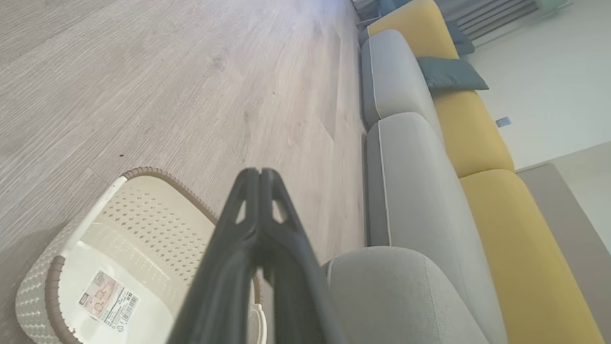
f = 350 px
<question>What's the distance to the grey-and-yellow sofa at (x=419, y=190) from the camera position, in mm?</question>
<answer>1534</answer>
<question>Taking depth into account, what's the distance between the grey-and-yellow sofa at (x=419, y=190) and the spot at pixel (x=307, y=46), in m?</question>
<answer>0.917</answer>
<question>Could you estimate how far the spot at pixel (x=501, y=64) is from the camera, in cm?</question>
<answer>332.0</answer>
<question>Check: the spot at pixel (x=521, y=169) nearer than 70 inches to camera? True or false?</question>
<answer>false</answer>
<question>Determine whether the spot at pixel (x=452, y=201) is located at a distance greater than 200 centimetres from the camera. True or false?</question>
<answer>false</answer>
